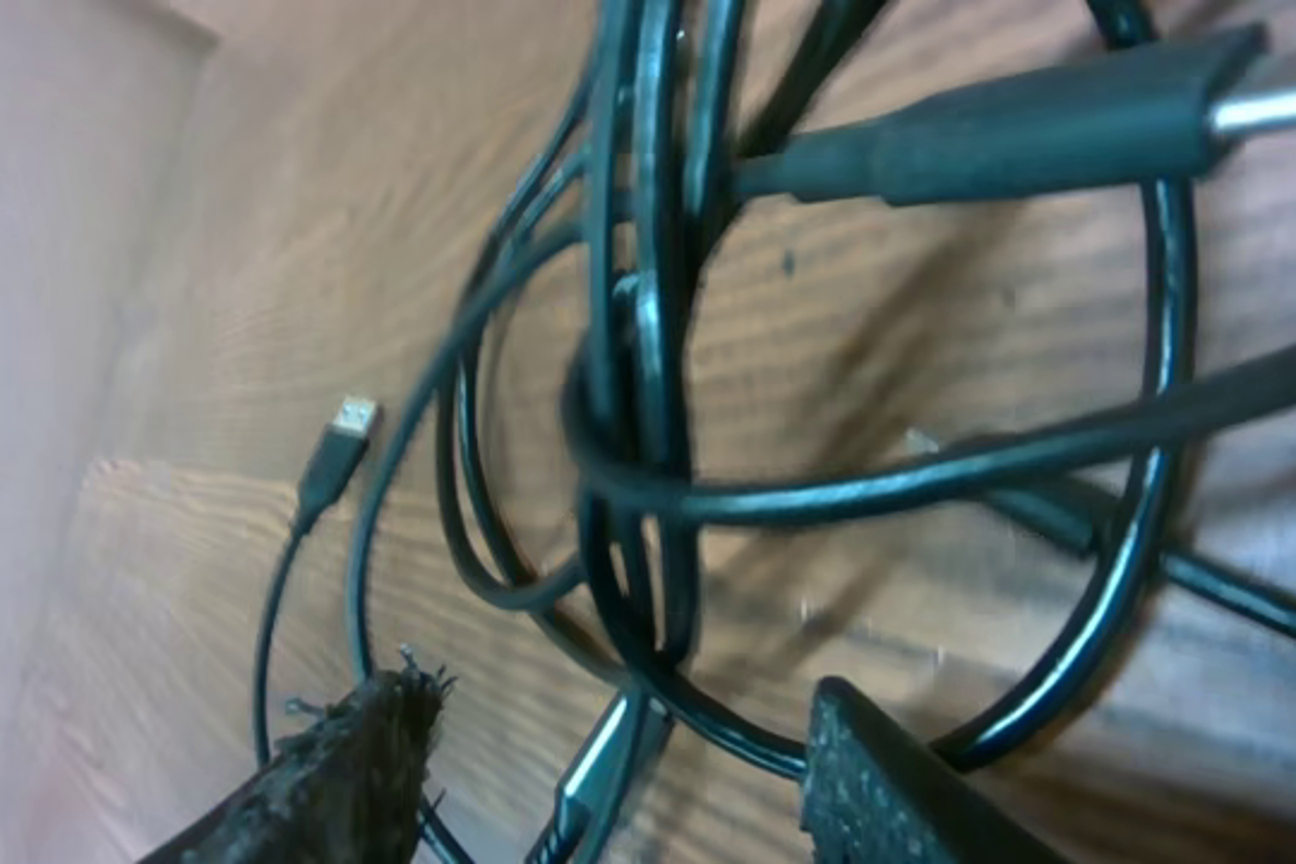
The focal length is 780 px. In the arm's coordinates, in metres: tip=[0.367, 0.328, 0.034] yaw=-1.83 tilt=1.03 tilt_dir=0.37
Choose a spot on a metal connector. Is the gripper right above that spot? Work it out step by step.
Metal connector: at (356, 411)
Where the gripper would land: (820, 712)
Offset right in the image: about -0.174 m
Offset up in the image: about 0.095 m
Image right, in the arm's axes = (cos(yaw), sin(yaw)) = (cos(-1.83), sin(-1.83)) = (-0.256, -0.967)
Image up, in the arm's axes = (-sin(yaw), cos(yaw)) = (0.967, -0.256)
Move = offset right * image right + offset up * image up = -0.174 * (-0.256, -0.967) + 0.095 * (0.967, -0.256) = (0.136, 0.144) m
Target = tip + move = (0.367, 0.328) + (0.136, 0.144) = (0.503, 0.472) m
Distance to move = sqrt(0.136^2 + 0.144^2) = 0.198 m
Lined up (within 0.02 m)? 0.198 >= 0.02, so no
